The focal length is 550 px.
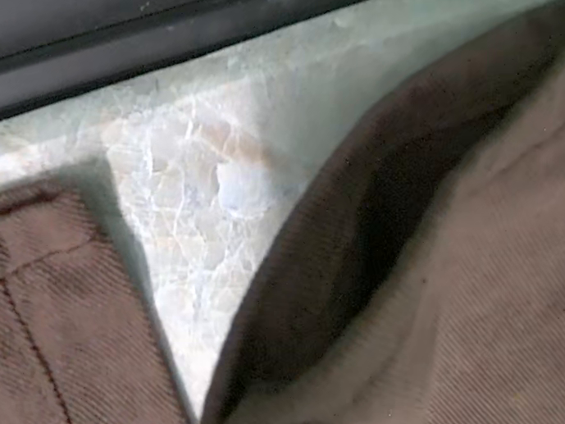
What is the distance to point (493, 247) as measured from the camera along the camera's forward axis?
0.505 feet

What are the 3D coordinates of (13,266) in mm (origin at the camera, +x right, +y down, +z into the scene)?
(-66, 12, 130)

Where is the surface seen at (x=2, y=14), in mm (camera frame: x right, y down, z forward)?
(-85, -56, 152)

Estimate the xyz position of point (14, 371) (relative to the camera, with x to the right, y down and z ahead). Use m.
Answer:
(-0.069, 0.037, 0.139)

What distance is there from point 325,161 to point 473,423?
84 mm

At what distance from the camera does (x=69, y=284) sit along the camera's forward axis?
13.5 cm

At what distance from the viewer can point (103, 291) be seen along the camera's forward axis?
0.14m

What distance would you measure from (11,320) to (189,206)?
0.05 metres

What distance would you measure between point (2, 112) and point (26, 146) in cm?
1.8

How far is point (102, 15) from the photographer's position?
15.8 centimetres

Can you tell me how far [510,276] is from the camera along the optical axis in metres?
0.16

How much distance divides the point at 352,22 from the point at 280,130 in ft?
0.10

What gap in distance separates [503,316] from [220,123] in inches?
3.59

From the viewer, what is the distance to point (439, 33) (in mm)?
134

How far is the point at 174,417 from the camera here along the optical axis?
15.3 cm

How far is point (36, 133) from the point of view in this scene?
0.12 m

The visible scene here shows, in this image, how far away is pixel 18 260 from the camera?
0.13 meters
